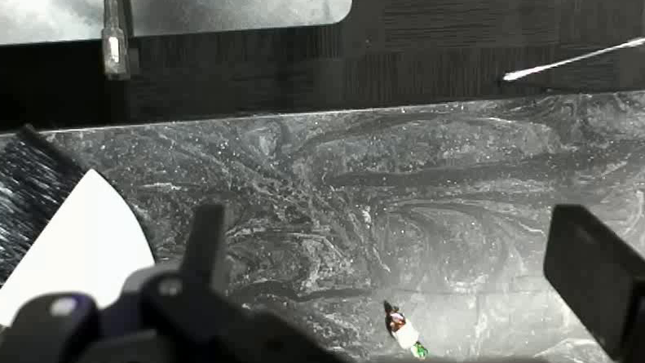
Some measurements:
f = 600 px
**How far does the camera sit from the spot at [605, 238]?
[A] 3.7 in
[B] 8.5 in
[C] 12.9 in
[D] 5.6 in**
D

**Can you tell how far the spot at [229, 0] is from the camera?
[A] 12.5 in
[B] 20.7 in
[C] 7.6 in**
B

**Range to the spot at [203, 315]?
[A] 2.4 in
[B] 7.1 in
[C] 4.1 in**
C

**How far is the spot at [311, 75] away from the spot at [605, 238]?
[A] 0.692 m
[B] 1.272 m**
B

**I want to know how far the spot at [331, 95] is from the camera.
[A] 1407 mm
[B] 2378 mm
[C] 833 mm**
A

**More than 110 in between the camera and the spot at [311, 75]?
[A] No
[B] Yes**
A

